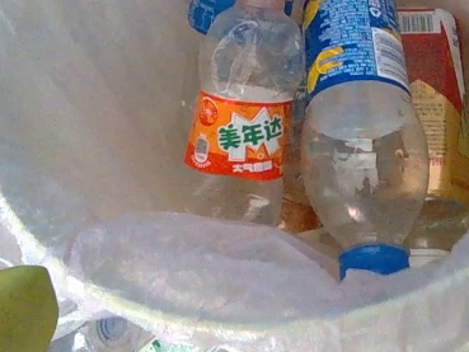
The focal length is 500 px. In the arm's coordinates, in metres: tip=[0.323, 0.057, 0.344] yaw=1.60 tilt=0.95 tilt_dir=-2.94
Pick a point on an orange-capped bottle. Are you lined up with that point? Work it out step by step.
Orange-capped bottle: pixel (245, 101)
Where the gripper would land, going straight down: (333, 305)
Offset right in the picture ≈ -0.056 m
Offset up in the picture ≈ 0.106 m
Picture right, in the arm's axes = (cos(yaw), sin(yaw)) = (cos(1.60), sin(1.60)) = (-0.029, 1.000)
Picture up, in the arm's axes = (-sin(yaw), cos(yaw)) = (-1.000, -0.029)
Move = offset right · picture right + offset up · picture up = -0.056 · (-0.029, 1.000) + 0.106 · (-1.000, -0.029) = (-0.104, -0.059) m
Goal = tip + move = (0.323, 0.057) + (-0.104, -0.059) = (0.219, -0.002) m
Distance to move = √((-0.104)² + (-0.059)²) = 0.120 m
Lined up (within 0.02 m)? 0.120 ≥ 0.02, so no
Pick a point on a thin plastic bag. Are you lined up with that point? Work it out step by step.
Thin plastic bag: pixel (265, 266)
Where the gripper would land, going straight down: (333, 305)
Offset right in the picture ≈ -0.024 m
Offset up in the picture ≈ 0.013 m
Picture right, in the arm's axes = (cos(yaw), sin(yaw)) = (cos(1.60), sin(1.60)) = (-0.029, 1.000)
Picture up, in the arm's axes = (-sin(yaw), cos(yaw)) = (-1.000, -0.029)
Move = offset right · picture right + offset up · picture up = -0.024 · (-0.029, 1.000) + 0.013 · (-1.000, -0.029) = (-0.012, -0.024) m
Goal = tip + move = (0.323, 0.057) + (-0.012, -0.024) = (0.311, 0.033) m
Distance to move = √((-0.012)² + (-0.024)²) = 0.027 m
Lined up (within 0.02 m)? 0.027 ≥ 0.02, so no
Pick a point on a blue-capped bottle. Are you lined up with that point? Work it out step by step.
Blue-capped bottle: pixel (360, 126)
Where the gripper would land, going straight down: (333, 305)
Offset right in the picture ≈ 0.001 m
Offset up in the picture ≈ 0.087 m
Picture right, in the arm's axes = (cos(yaw), sin(yaw)) = (cos(1.60), sin(1.60)) = (-0.029, 1.000)
Picture up, in the arm's axes = (-sin(yaw), cos(yaw)) = (-1.000, -0.029)
Move = offset right · picture right + offset up · picture up = 0.001 · (-0.029, 1.000) + 0.087 · (-1.000, -0.029) = (-0.087, -0.002) m
Goal = tip + move = (0.323, 0.057) + (-0.087, -0.002) = (0.236, 0.055) m
Distance to move = √((-0.087)² + (-0.002)²) = 0.087 m
Lined up (within 0.02 m)? 0.087 ≥ 0.02, so no
